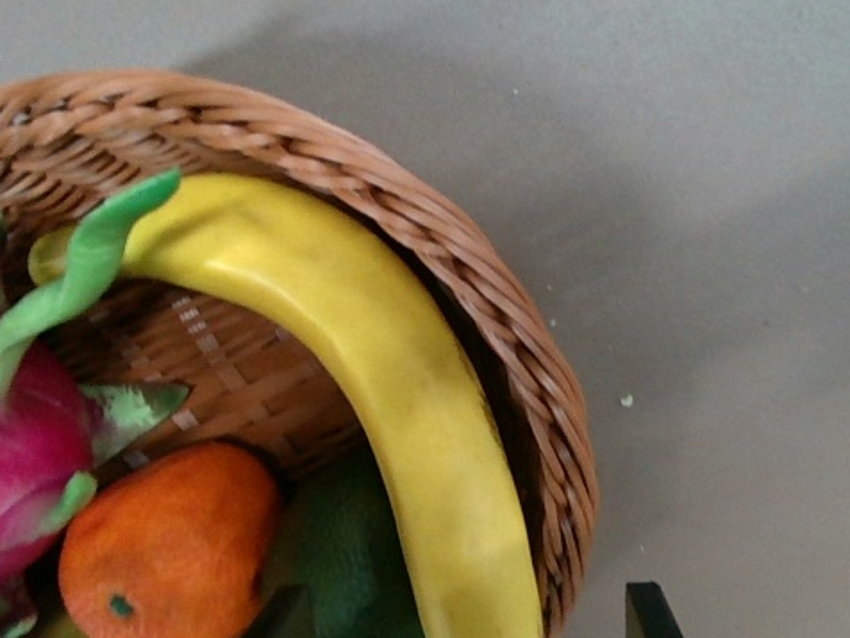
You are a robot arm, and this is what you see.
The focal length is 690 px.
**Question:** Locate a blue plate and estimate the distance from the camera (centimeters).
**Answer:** I don't see the blue plate anywhere in the frame.

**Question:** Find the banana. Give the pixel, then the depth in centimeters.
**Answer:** (386,390), 18.7 centimeters

